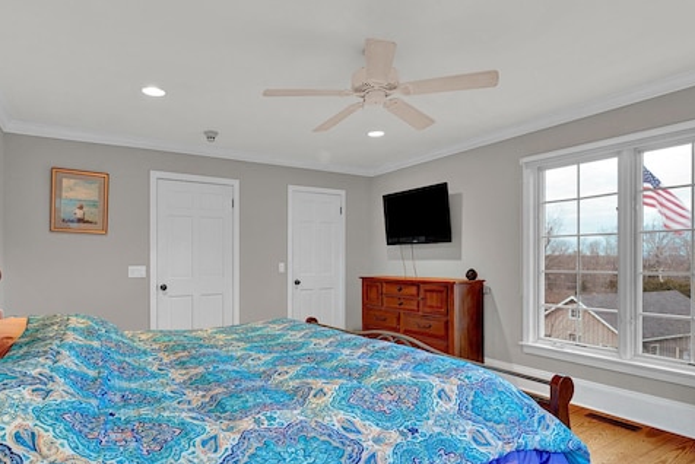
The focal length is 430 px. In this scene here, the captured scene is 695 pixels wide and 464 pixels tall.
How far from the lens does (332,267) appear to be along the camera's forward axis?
5656 millimetres

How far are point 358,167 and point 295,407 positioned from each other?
4.71 m

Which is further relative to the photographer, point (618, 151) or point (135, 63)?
point (618, 151)

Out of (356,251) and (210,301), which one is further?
(356,251)

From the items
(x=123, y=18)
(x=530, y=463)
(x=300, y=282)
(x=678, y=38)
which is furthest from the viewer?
(x=300, y=282)

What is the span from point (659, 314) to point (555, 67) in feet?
6.52

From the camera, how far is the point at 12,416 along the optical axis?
89 cm

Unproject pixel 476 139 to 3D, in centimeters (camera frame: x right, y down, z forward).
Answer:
(130, -93, 459)

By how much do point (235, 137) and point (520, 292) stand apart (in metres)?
3.18

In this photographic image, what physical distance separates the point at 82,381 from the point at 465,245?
405cm

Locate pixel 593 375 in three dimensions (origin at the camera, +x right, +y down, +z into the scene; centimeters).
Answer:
(202, 120, 364)

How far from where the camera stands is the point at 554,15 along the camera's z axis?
2.39 m

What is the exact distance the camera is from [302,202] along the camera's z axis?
5.45 m

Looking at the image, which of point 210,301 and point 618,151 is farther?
point 210,301

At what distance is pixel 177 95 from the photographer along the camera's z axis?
3270 millimetres

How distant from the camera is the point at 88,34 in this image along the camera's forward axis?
239cm

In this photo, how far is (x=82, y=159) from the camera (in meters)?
4.07

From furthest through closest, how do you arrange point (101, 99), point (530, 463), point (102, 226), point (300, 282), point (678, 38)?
point (300, 282), point (102, 226), point (101, 99), point (678, 38), point (530, 463)

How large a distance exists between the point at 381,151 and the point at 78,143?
3164mm

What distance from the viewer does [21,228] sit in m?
3.74

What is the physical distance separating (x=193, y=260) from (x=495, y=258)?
3179 mm

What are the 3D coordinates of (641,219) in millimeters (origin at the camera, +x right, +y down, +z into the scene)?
(2240, -80, 3497)

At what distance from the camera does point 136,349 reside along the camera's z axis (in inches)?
82.5
